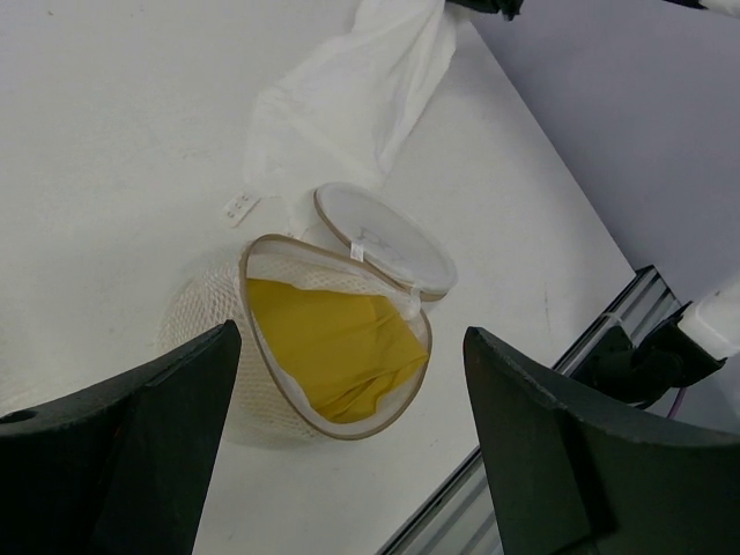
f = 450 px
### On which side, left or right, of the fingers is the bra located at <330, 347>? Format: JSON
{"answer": "left"}

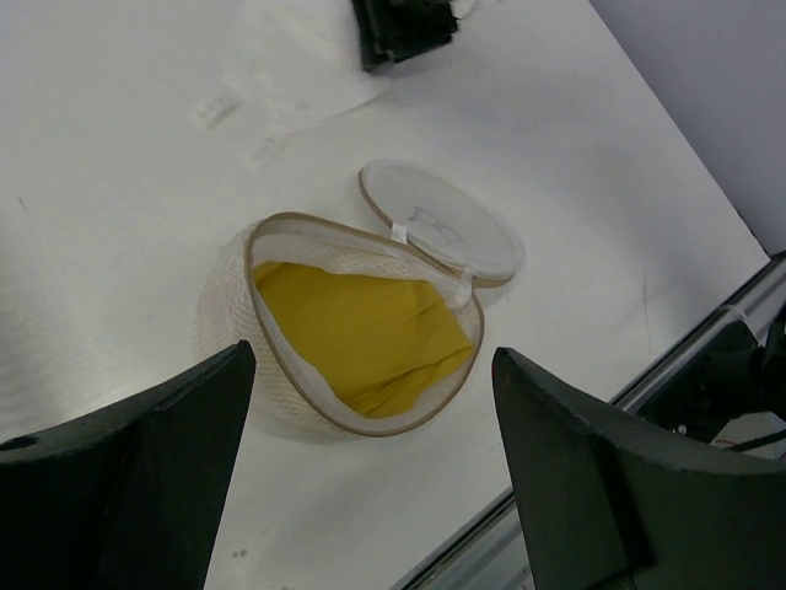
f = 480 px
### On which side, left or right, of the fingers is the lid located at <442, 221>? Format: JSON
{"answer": "right"}

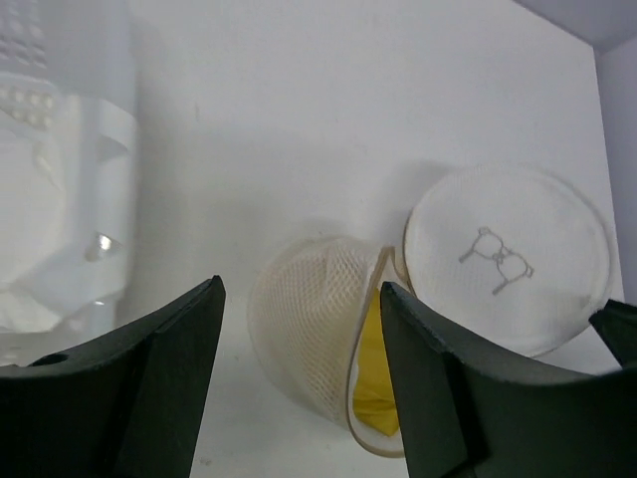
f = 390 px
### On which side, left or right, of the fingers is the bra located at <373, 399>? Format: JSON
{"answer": "right"}

